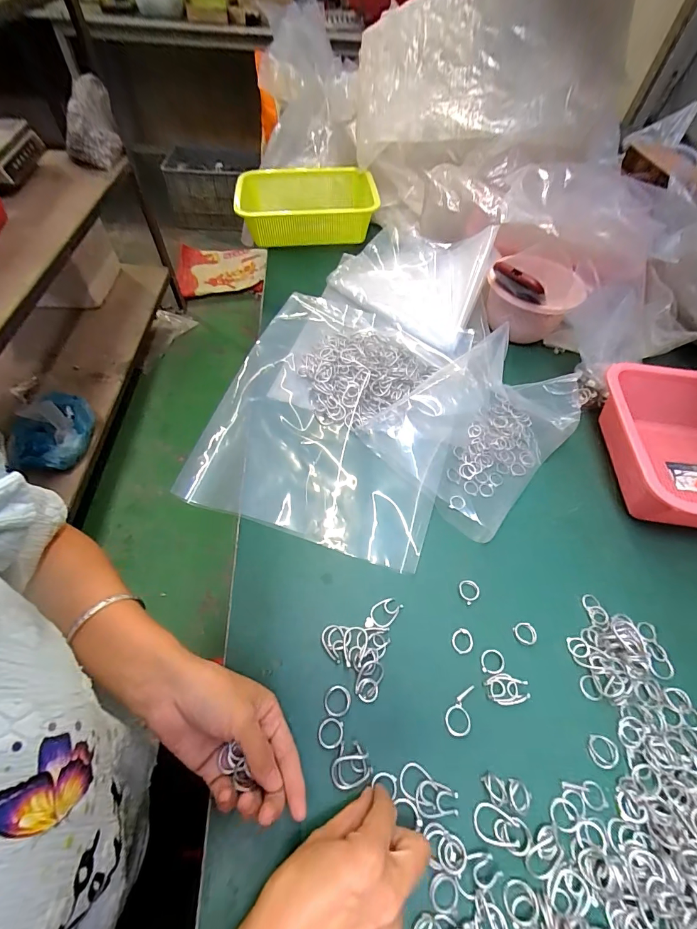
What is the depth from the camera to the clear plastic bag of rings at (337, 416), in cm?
49.4
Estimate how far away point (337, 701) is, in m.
0.32
